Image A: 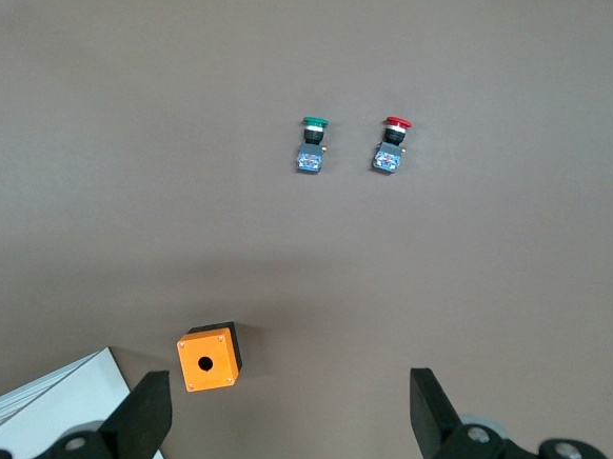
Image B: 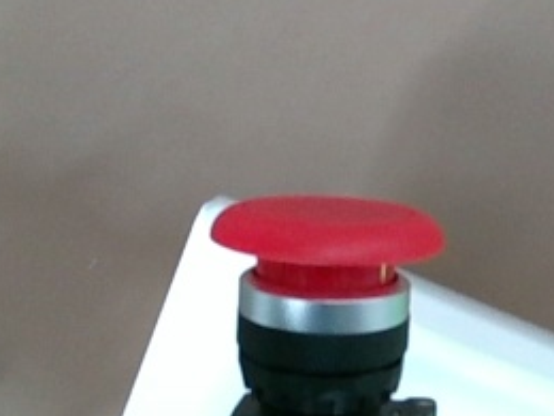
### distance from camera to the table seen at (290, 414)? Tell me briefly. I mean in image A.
Approximately 66.9 cm.

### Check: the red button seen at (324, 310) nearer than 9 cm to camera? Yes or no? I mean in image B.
no

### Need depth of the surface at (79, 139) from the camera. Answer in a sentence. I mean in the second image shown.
Its depth is about 47.4 cm.

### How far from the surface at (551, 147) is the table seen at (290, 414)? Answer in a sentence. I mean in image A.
It comes to 58.8 cm.

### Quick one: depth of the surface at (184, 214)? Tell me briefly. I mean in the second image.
Approximately 47.3 cm.

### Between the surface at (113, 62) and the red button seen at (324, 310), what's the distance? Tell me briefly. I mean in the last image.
roughly 35.0 cm

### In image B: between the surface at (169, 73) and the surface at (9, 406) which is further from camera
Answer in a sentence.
The surface at (9, 406) is further.

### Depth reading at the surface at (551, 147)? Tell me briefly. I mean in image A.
60.0 cm from the camera.

